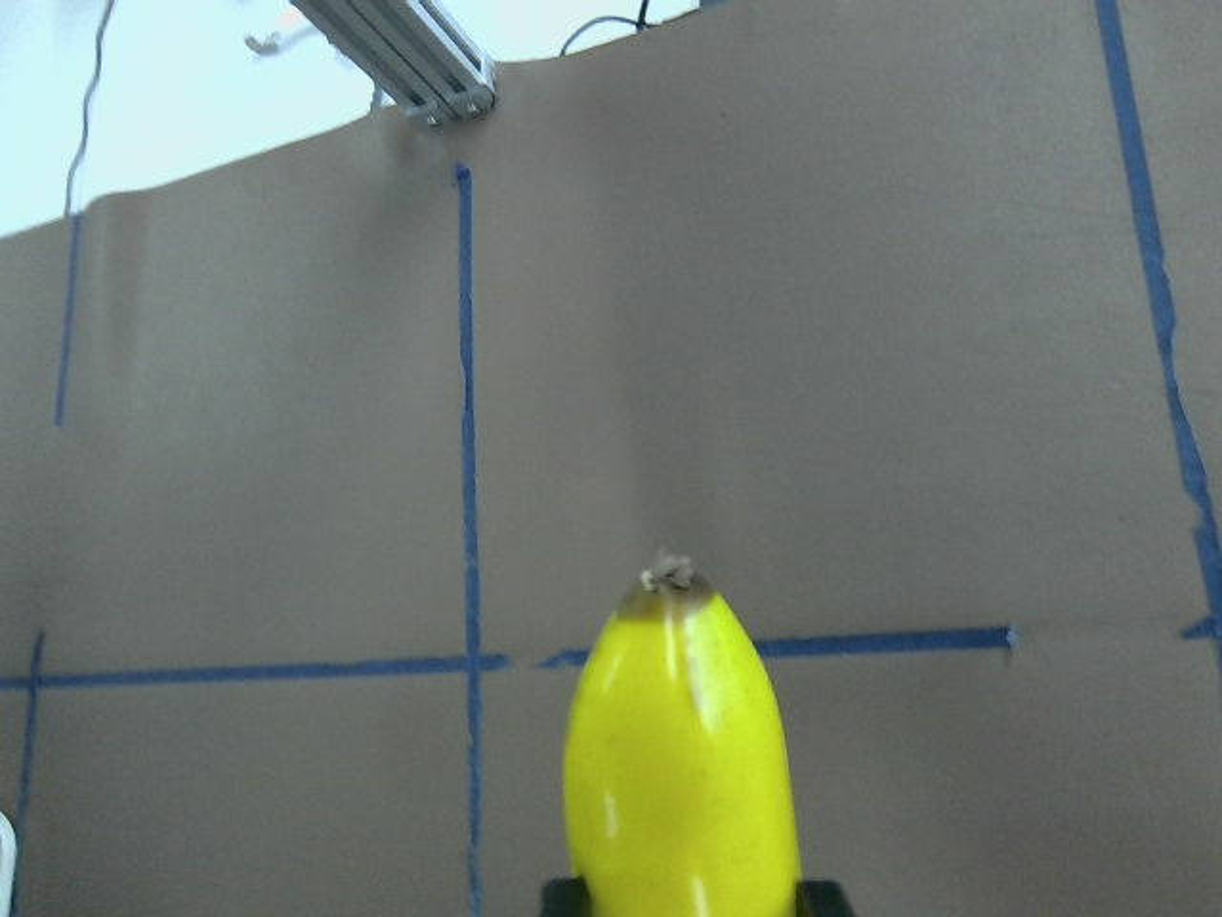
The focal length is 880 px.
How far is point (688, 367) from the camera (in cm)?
52.7
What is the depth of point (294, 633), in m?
0.601
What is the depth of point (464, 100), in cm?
60.4
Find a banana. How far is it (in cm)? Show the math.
Position in the image: (680, 826)
Endpoints: (565, 754), (781, 729)
Size in the image = √((781 − 565)² + (754 − 729)²) = 217 px
Real size ≈ 3.6 cm
Distance = focal length × real size / size in the image = 880 × 3.6 / 217 = 14.6 cm
